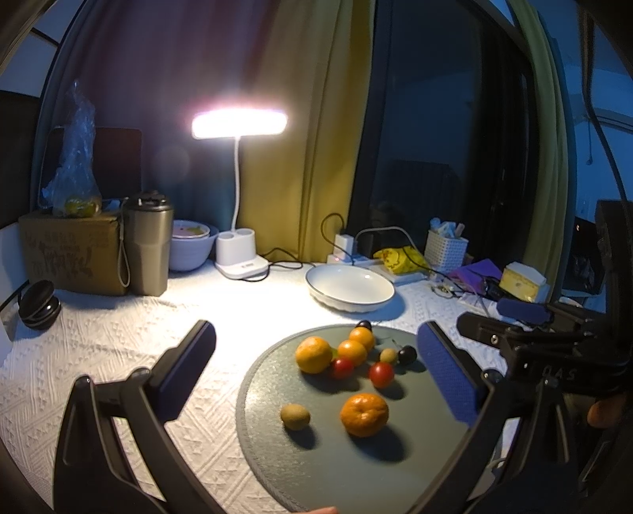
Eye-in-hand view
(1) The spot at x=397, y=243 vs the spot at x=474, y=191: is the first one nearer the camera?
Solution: Yes.
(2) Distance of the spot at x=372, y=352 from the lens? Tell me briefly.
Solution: Its depth is about 30.9 centimetres.
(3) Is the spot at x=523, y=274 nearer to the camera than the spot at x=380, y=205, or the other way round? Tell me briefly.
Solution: The spot at x=523, y=274 is nearer the lens.
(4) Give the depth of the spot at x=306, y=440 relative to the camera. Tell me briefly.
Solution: Estimated at 17.3 centimetres.
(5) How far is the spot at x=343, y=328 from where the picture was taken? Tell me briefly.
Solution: 36.1 centimetres, roughly.
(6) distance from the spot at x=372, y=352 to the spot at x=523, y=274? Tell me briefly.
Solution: Approximately 44.1 centimetres.
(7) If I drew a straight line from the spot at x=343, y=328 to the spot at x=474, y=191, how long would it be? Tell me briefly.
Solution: That's roughly 103.9 centimetres.
